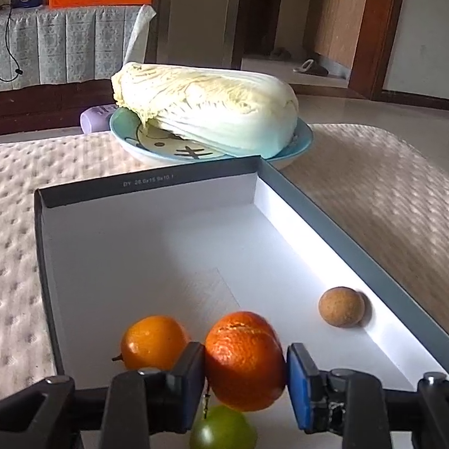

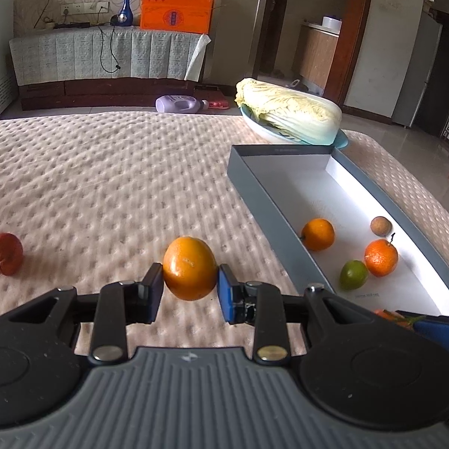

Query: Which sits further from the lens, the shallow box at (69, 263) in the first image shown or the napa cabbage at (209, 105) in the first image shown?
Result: The napa cabbage.
